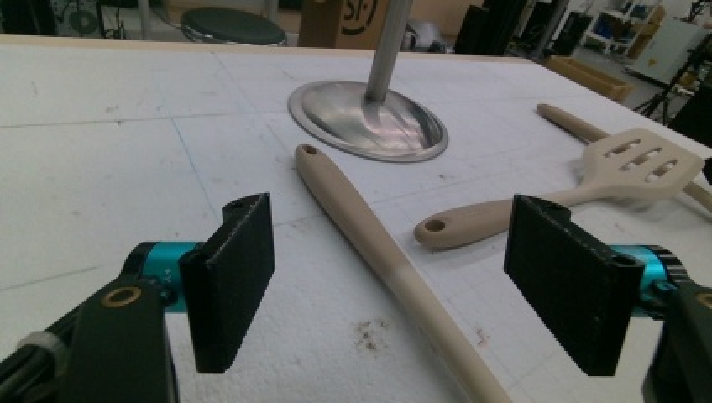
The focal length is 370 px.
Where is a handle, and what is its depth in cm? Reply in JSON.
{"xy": [341, 202], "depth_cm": 20.6}
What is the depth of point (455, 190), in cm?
27.3
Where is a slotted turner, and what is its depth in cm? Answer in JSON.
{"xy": [638, 167], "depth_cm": 31.8}
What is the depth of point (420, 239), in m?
0.207
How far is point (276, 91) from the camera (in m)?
0.333
